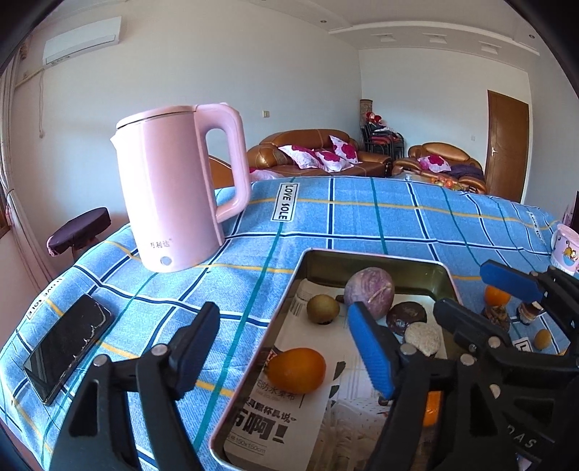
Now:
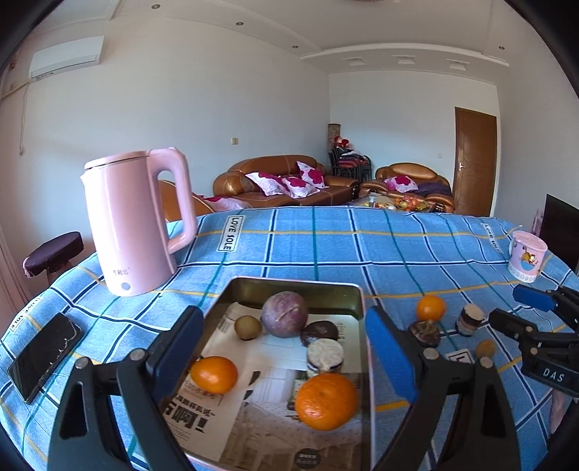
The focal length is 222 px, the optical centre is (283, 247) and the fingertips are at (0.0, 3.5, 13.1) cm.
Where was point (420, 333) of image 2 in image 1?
[495, 318]
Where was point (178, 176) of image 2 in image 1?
[231, 134]
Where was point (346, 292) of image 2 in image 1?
[428, 270]
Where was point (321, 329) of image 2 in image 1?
[410, 311]
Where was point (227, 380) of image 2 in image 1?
[312, 376]
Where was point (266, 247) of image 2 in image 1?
[327, 217]
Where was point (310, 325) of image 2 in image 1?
[396, 307]
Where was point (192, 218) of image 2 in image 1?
[247, 182]
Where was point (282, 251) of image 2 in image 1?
[345, 223]
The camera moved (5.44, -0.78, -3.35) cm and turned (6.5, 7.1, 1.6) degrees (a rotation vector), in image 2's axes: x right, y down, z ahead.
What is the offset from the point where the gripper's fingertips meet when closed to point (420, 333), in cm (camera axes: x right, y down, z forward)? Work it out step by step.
Match in image 1: (495, 318)
Lens distortion: too large to triangulate
Depth ≈ 18.6 cm
Right of the camera ≈ 14.3 cm
Down from the camera ≈ 9.0 cm
From the fingertips = (right, down, depth) - fingertips = (14.3, 9.0, 18.6) - (0.0, 3.5, 13.1) = (14.3, 5.5, 5.5) cm
Between the fingers? no
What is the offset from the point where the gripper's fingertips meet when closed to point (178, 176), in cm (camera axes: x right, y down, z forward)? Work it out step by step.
Match in image 1: (231, 134)
Lens distortion: too large to triangulate
Depth ≈ 29.1 cm
Right of the camera ≈ -15.6 cm
Down from the camera ≈ -10.6 cm
From the fingertips = (right, down, depth) - fingertips = (-15.6, -10.6, 29.1) - (0.0, 3.5, 13.1) = (-15.6, -14.1, 16.0) cm
Between the fingers? no
